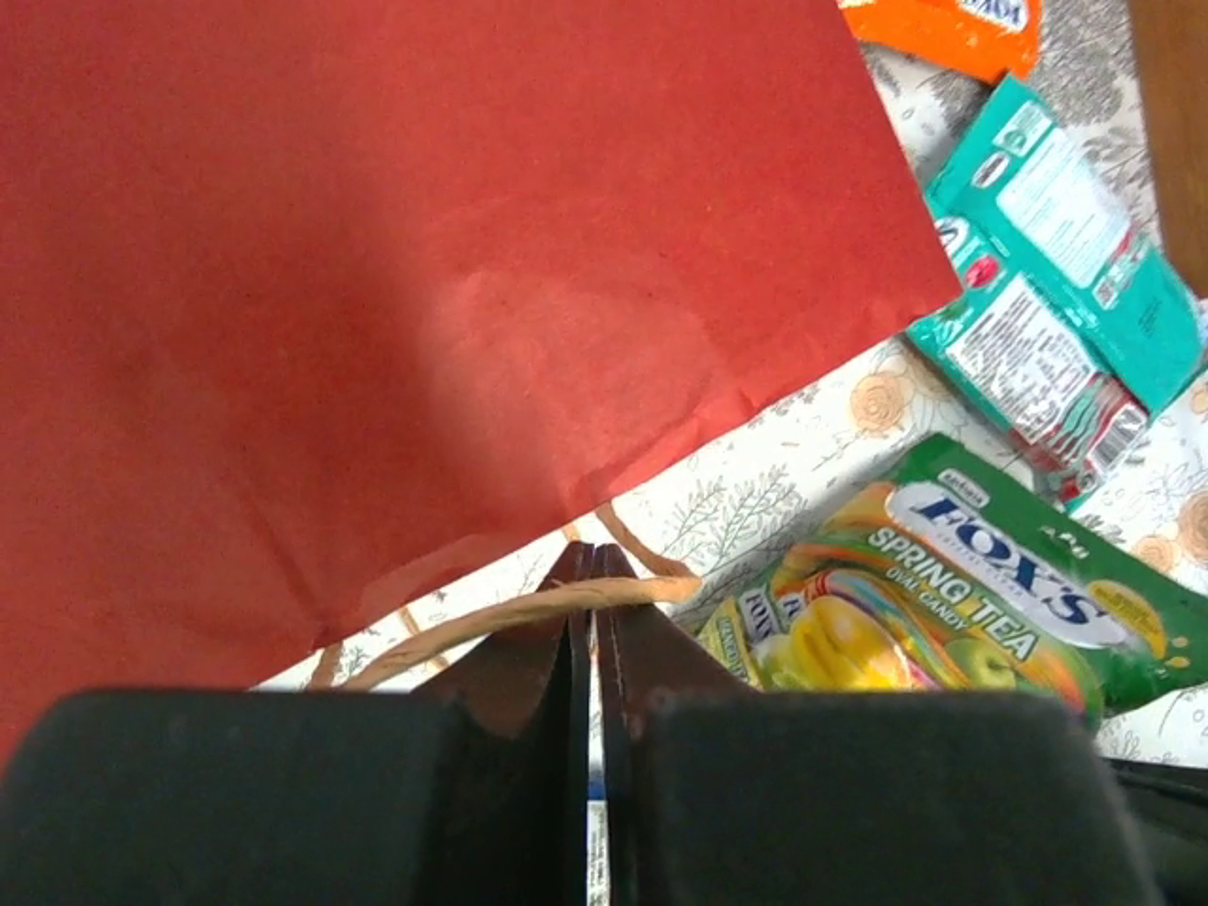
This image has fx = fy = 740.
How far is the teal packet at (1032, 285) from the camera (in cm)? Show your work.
Real span ≈ 15.5 cm
Endpoints: (938, 175), (1150, 421)
Apparent span = sqrt((1150 - 938)^2 + (421 - 175)^2) = 325 px
Depth = focal length * real span / apparent span = 740 * 15.5 / 325 = 35.3 cm
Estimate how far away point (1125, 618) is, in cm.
25.2
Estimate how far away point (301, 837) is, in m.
0.030
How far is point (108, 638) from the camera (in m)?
0.163
